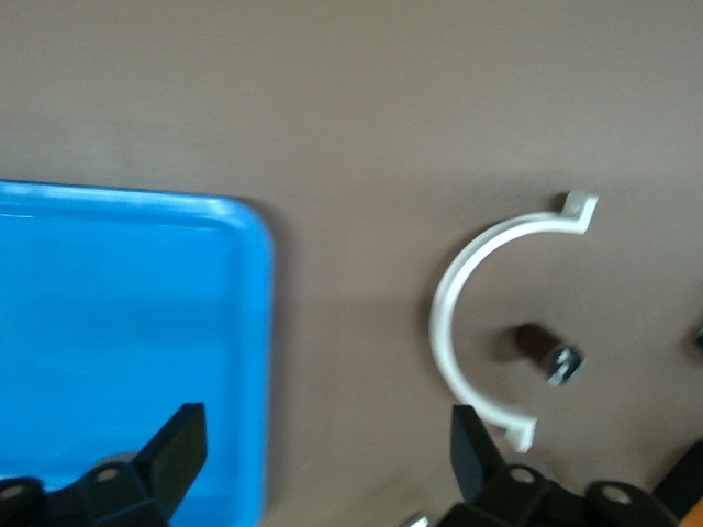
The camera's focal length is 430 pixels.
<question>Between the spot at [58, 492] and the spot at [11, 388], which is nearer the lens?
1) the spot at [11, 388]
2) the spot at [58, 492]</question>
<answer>2) the spot at [58, 492]</answer>
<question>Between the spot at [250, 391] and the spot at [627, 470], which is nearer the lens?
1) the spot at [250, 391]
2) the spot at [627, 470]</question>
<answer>1) the spot at [250, 391]</answer>
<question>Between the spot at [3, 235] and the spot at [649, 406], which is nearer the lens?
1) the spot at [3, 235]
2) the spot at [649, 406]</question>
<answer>1) the spot at [3, 235]</answer>
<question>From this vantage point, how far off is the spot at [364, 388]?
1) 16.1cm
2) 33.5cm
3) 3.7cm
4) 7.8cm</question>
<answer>2) 33.5cm</answer>
